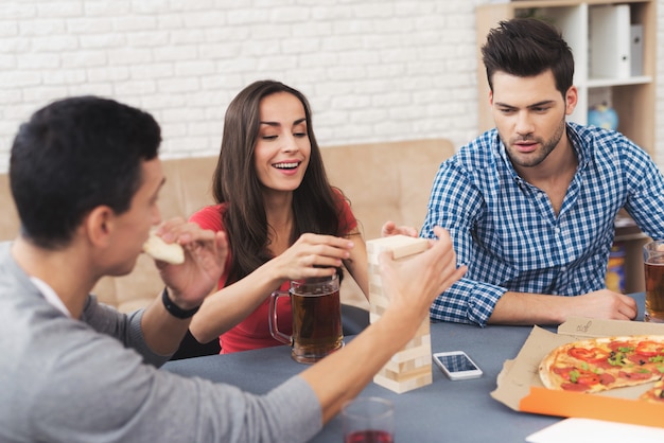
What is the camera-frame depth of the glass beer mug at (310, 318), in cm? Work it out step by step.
Edge pixels: (306, 278), (306, 364)
Physical span across the line of sight ≈ 18.3 cm
Span in pixels = 364 - 278 = 86 px
Focal length ≈ 780 px
Distance = focal length * physical span / span in pixels = 780 * 18.3 / 86 = 166.0 cm
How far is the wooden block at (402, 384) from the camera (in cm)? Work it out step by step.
Edge pixels: (374, 382), (432, 381)
Physical span across the line of sight ≈ 11.3 cm
Span in pixels = sqrt((432 - 374)^2 + (382 - 381)^2) = 58 px
Distance = focal length * physical span / span in pixels = 780 * 11.3 / 58 = 152.0 cm
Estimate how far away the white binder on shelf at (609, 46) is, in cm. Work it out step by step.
Edge pixels: (609, 5), (609, 78)
Physical span across the line of sight ≈ 39.3 cm
Span in pixels = 78 - 5 = 73 px
Distance = focal length * physical span / span in pixels = 780 * 39.3 / 73 = 419.9 cm
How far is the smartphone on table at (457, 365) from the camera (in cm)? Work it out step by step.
Edge pixels: (433, 354), (482, 374)
Physical span across the line of sight ≈ 10.9 cm
Span in pixels = sqrt((482 - 433)^2 + (374 - 354)^2) = 53 px
Distance = focal length * physical span / span in pixels = 780 * 10.9 / 53 = 160.4 cm
